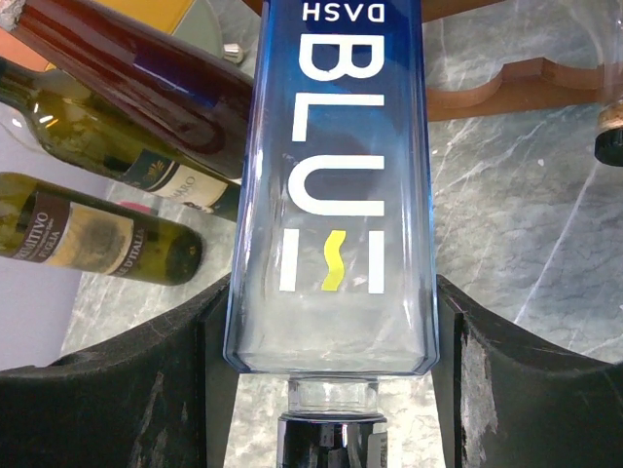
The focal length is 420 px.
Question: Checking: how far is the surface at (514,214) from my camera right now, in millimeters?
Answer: Maybe 281 mm.

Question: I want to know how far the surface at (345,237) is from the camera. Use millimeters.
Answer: That's 120 mm.

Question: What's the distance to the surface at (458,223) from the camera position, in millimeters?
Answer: Looks like 306 mm.

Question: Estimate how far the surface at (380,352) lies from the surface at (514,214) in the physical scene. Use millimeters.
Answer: 217 mm or so.

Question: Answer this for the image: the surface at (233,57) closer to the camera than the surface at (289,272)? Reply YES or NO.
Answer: NO

